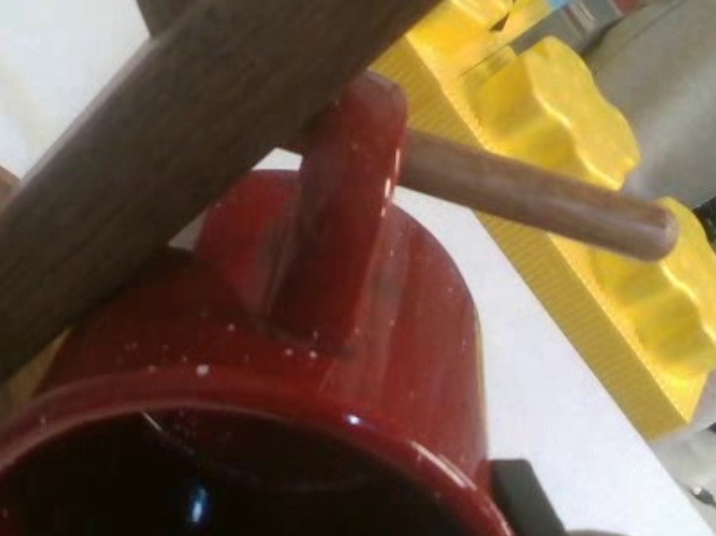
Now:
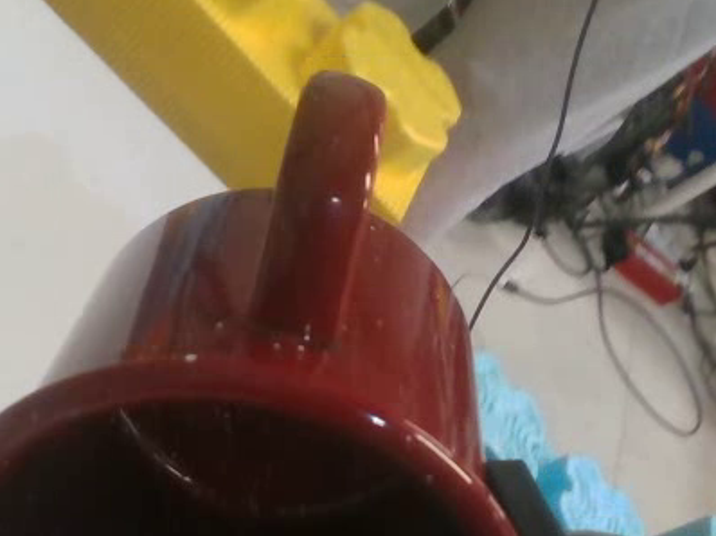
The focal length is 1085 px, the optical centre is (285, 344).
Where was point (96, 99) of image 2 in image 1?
[493, 270]
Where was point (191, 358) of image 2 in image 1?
moved
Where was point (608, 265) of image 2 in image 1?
out of view
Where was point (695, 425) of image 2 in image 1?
out of view
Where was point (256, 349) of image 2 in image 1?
moved
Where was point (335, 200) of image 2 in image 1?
moved
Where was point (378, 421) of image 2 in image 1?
moved
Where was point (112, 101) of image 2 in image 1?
[505, 273]
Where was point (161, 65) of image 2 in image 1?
hidden
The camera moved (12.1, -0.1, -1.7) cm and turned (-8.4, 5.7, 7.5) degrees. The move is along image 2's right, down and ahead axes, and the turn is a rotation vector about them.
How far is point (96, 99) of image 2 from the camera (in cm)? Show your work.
Match in image 1: (493, 270)
Lens distortion: small
Corrected for the turn = (493, 270) rotated by (8.4, -5.7, -7.5) degrees = (364, 90)
Disparity in x = 364 − 96 = 268 px
Pixels from centre = 364 − 285 = 79 px
Depth = (focal length × move right − pixels from centre × move ahead) ÷ disparity = (1085 × 12.1 − 79 × (-1.7)) ÷ 268 = (13128.5 − (-134.3)) ÷ 268 = 13262.8 ÷ 268 = 49.5 cm
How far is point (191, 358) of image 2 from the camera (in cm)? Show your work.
Match in image 1: it moved, so can't triangulate
Depth ≈ 13.4 cm
